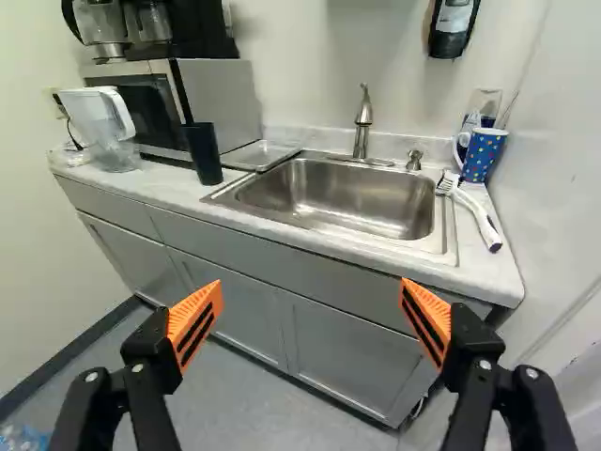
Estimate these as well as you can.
<question>Which is nearer to us in this shot, the white-handled brush seen at (478, 212) or the dotted blue mug seen at (484, 155)? Answer in JSON.</question>
<answer>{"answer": "white-handled brush"}</answer>
<question>Camera-to-microwave seen at (218, 99) range? I need it in cm. Answer in JSON.</question>
<answer>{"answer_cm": 76}</answer>
<question>Of the counter seen at (155, 191) and the shallow tray seen at (264, 153), is the latter farther from the camera? Answer in JSON.</question>
<answer>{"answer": true}</answer>
<question>depth of pixel (525, 116)
I need it in cm. Answer in JSON.</question>
<answer>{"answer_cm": 52}</answer>
<question>what depth is pixel (425, 55) at
I need it in cm. Answer in JSON.</question>
<answer>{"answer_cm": 68}</answer>
